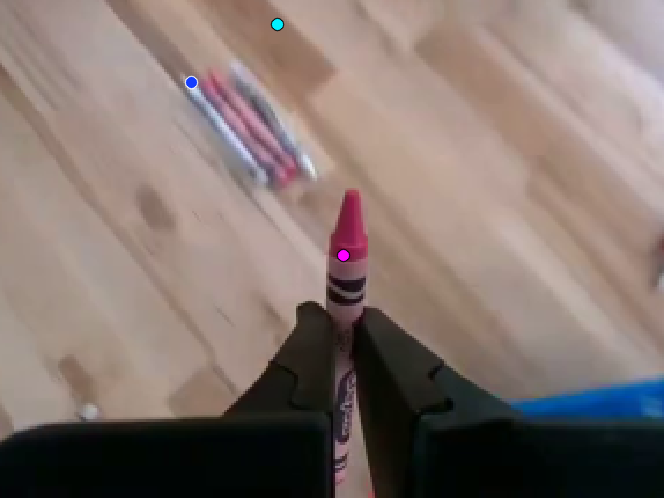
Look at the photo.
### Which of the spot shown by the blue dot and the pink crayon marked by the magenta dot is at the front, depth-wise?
The pink crayon marked by the magenta dot

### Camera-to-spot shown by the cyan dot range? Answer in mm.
305 mm

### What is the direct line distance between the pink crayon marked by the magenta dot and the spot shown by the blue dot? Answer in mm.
258 mm

